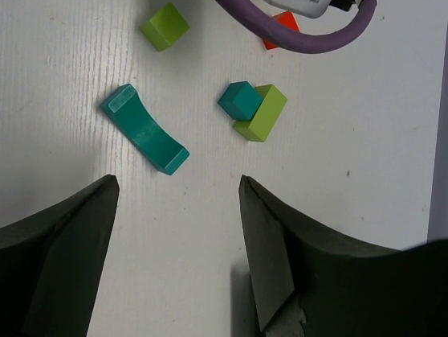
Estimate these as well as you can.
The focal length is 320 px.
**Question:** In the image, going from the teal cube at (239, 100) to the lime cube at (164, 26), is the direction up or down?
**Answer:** up

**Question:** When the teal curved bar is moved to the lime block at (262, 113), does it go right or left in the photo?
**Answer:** right

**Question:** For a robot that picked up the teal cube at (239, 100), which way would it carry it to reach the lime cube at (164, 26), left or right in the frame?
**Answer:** left

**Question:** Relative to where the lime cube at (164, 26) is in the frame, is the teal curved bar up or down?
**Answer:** down

